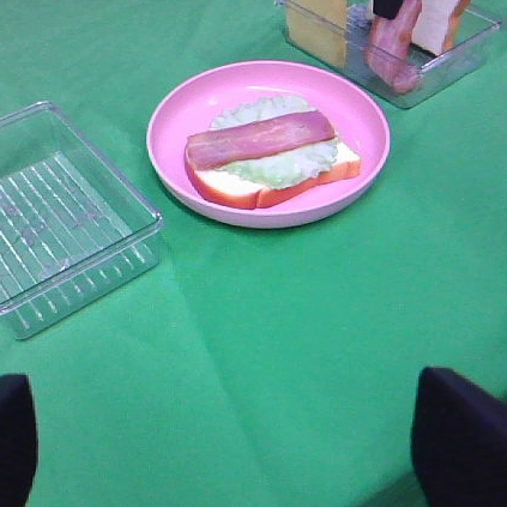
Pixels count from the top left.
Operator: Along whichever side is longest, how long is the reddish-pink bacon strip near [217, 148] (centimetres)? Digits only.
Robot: 12.7
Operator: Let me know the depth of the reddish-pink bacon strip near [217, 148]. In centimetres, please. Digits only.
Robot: 50.8
